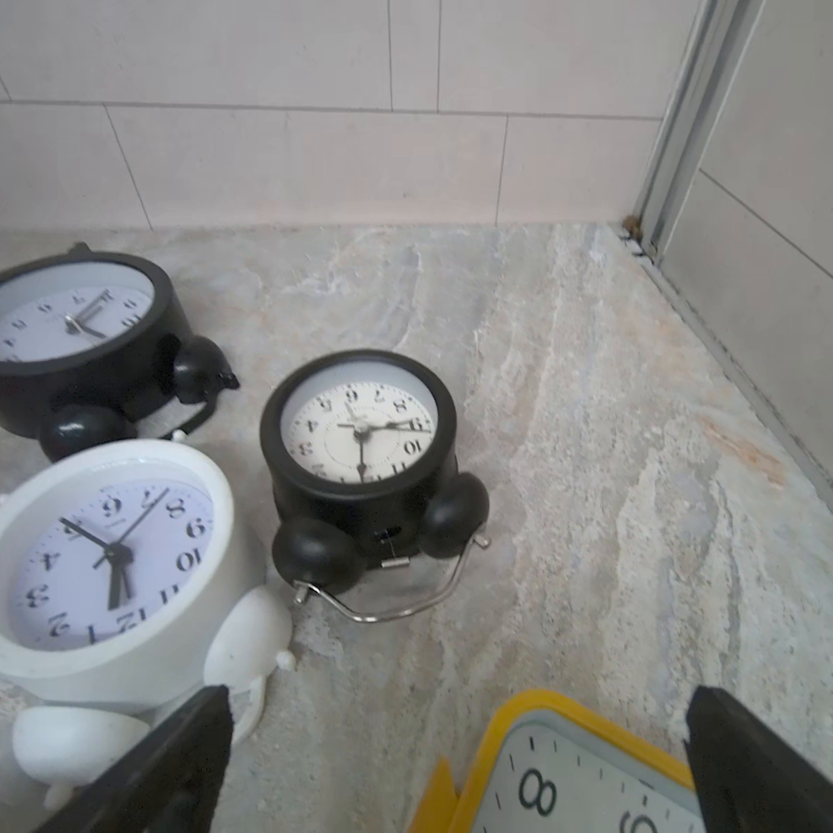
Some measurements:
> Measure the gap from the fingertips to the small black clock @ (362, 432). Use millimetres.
around 126 millimetres
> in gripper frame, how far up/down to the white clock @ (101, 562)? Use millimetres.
down: 22 millimetres
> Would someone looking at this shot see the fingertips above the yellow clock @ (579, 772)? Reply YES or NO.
YES
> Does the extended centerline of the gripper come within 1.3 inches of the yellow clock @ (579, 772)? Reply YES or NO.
NO
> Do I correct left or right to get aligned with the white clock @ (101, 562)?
left
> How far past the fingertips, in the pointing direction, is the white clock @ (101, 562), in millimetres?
around 64 millimetres
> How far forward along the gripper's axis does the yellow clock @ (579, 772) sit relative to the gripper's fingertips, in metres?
around 0.030 metres
